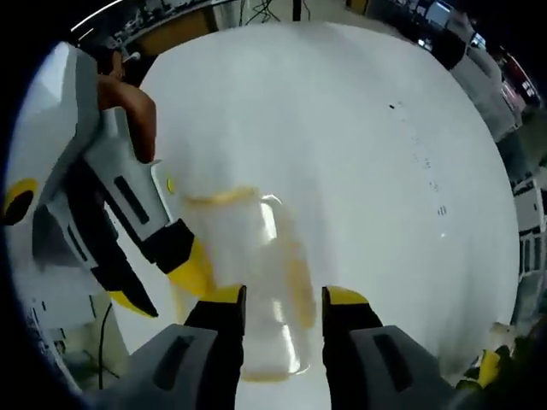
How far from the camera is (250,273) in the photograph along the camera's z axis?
0.199 m

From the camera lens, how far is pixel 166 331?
47 mm

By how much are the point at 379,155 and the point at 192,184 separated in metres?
0.272

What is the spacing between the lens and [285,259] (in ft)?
0.664

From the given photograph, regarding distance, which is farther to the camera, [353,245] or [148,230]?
[353,245]

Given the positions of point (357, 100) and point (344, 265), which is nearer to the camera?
point (344, 265)

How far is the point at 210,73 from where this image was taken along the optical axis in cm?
28.7

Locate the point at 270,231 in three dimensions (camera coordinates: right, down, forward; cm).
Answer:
(-1.2, 2.7, 21.0)

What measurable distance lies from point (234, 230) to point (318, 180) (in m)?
0.120

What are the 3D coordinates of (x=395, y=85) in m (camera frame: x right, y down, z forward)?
(0.259, -0.278, 0.278)

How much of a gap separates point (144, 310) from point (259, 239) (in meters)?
0.147

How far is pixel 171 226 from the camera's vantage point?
0.253ft

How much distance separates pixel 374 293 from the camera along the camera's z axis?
189 millimetres

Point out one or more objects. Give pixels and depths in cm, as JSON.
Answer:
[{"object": "container", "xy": [248, 248], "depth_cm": 20.6}]

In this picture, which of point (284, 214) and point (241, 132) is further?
point (241, 132)

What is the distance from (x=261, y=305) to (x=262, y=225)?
9.6 centimetres

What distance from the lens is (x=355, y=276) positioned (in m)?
0.195

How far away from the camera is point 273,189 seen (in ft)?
0.728
